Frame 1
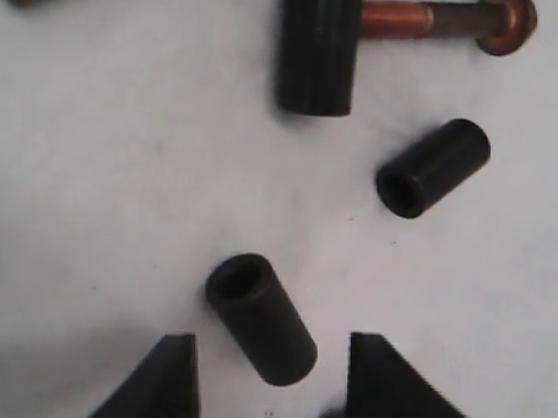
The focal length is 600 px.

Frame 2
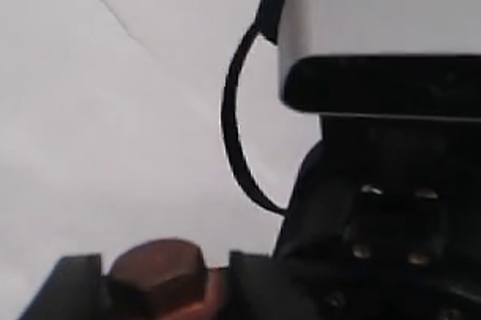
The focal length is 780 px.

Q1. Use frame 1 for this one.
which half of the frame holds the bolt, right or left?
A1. Right.

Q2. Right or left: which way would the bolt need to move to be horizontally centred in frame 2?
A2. Right.

